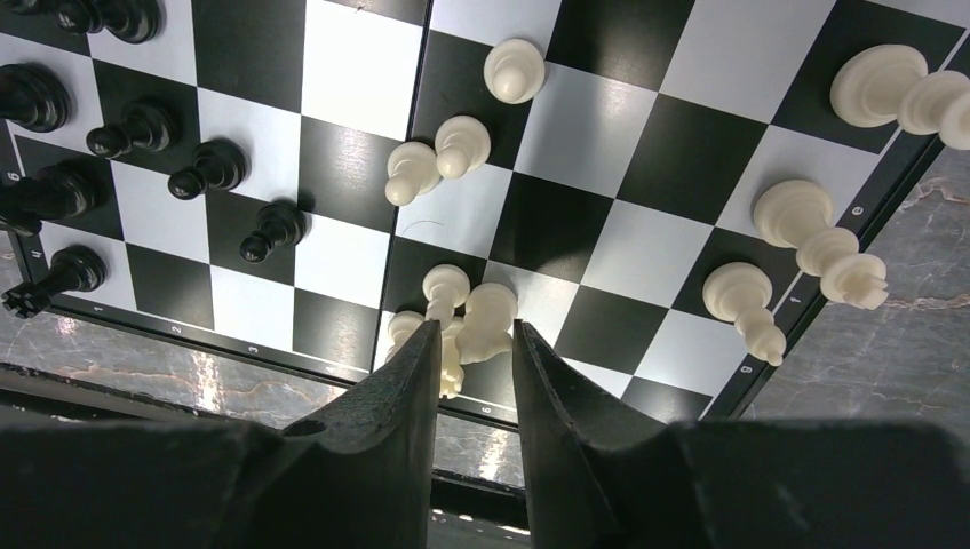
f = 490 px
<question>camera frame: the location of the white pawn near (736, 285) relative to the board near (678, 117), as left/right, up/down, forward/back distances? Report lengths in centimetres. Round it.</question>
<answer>2 centimeters to the right, then 5 centimeters down, then 2 centimeters forward.</answer>
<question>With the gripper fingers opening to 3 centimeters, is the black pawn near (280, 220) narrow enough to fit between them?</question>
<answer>Yes.</answer>
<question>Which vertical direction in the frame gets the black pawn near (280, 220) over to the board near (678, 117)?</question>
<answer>Up.</answer>
